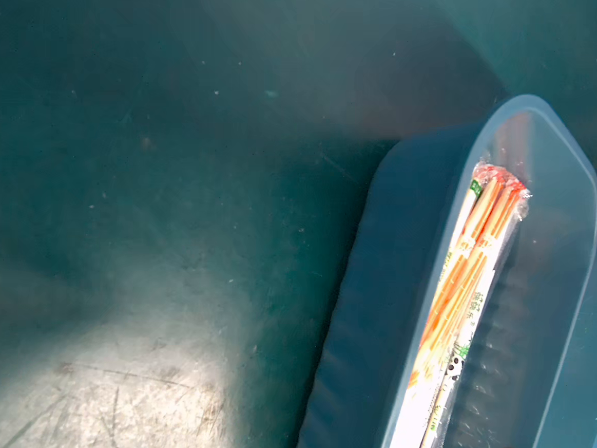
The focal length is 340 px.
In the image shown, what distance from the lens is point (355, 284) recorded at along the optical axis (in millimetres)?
163

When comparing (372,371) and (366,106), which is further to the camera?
(366,106)

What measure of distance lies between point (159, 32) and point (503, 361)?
0.874ft

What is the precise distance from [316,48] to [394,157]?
0.188 feet

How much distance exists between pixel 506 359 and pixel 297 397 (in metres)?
0.155

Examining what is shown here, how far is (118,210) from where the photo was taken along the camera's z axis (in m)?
0.126

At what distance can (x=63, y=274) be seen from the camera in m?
0.120

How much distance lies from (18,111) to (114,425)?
10.7 cm

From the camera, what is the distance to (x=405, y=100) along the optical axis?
18.7 centimetres

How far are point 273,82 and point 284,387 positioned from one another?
0.136 meters

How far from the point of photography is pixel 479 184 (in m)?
0.200

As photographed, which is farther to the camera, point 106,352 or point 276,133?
point 276,133

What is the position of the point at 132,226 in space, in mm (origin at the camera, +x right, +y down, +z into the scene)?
(-59, 1, 129)

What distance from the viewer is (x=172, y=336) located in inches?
5.57

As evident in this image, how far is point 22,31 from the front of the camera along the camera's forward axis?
10.8 cm

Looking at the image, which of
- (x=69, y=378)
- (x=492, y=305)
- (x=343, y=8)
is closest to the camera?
(x=69, y=378)

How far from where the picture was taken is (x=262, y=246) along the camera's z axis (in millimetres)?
156

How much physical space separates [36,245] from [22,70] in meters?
0.049

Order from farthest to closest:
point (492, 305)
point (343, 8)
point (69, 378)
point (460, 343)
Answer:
1. point (492, 305)
2. point (460, 343)
3. point (343, 8)
4. point (69, 378)

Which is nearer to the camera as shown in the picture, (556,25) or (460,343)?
(460,343)

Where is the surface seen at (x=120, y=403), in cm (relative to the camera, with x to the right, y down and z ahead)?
(-6.8, 6.5, 13.5)

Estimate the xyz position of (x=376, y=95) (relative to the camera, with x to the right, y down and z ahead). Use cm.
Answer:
(4.0, -6.0, 17.6)

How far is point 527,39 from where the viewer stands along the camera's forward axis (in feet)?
0.775
